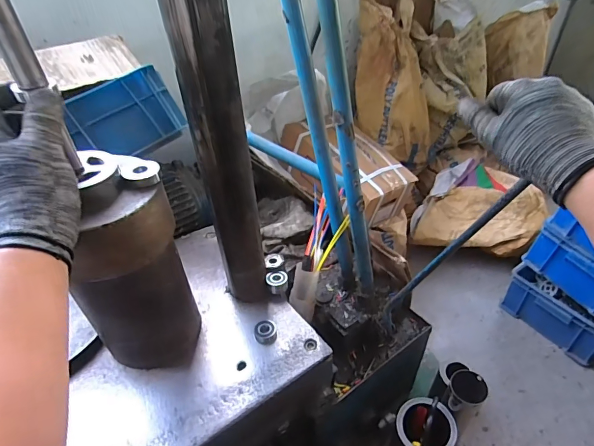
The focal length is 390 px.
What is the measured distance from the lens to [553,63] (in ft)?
7.579

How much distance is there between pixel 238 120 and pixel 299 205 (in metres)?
0.482

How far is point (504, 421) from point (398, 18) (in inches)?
47.24

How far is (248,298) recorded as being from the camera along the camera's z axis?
0.650 metres

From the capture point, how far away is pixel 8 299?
29.8cm

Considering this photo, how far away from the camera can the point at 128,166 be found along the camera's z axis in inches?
18.33

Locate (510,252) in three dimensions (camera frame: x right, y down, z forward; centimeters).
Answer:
(71.0, 9.7, 121.9)

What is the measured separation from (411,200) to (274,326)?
95.5 cm

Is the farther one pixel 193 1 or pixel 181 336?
pixel 181 336

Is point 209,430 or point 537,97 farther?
point 209,430

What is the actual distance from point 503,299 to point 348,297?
69.6 cm

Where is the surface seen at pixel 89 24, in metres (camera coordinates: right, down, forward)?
(-0.427, -0.408, 0.920)

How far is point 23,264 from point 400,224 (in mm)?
1043

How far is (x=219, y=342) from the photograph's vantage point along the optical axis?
1.965ft

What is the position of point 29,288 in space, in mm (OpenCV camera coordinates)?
(-196, 51, 311)

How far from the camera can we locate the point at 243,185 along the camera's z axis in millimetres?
537

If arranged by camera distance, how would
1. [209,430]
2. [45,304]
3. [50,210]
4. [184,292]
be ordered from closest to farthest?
[45,304]
[50,210]
[209,430]
[184,292]

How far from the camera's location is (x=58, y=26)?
898 mm

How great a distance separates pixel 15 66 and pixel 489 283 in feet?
4.039

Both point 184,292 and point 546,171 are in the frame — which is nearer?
point 546,171

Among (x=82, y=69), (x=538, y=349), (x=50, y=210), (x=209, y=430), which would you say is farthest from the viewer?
(x=538, y=349)

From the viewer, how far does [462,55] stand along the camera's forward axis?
4.311 feet

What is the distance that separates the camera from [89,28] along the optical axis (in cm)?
92.1
